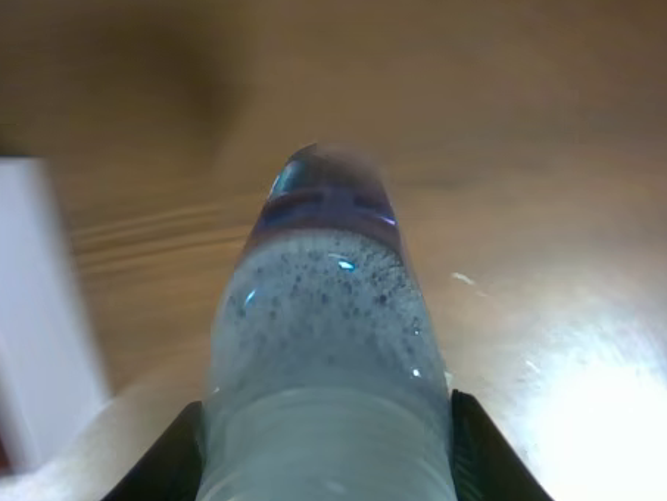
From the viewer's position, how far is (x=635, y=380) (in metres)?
0.337

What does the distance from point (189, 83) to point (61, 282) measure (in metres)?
0.168

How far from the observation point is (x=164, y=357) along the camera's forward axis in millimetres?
353

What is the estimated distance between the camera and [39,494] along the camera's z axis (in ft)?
1.245

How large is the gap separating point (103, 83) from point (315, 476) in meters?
0.335

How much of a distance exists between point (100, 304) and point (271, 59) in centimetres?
21.7

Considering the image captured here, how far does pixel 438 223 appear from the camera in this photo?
32.6 centimetres

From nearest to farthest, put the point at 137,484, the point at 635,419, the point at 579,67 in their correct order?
the point at 137,484
the point at 579,67
the point at 635,419

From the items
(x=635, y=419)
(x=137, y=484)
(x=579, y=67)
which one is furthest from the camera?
(x=635, y=419)

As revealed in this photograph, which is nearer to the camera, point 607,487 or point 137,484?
point 137,484

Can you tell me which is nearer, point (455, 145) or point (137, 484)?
point (137, 484)

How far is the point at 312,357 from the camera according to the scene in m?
0.078

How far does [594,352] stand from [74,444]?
39.8cm

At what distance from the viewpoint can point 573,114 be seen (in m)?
0.311

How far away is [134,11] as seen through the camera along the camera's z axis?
31.4 centimetres

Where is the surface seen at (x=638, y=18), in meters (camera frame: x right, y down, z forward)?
(0.184, -0.140, 0.301)

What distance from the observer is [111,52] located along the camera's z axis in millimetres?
319

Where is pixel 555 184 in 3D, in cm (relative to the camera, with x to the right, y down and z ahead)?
(14.3, -4.2, 31.8)

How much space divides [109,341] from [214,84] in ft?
0.674

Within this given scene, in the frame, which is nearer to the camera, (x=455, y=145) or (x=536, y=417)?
(x=455, y=145)

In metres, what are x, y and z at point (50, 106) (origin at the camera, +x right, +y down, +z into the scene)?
(-0.202, -0.103, 0.327)

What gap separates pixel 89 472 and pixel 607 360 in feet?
1.316

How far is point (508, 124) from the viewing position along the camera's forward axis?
0.314 m
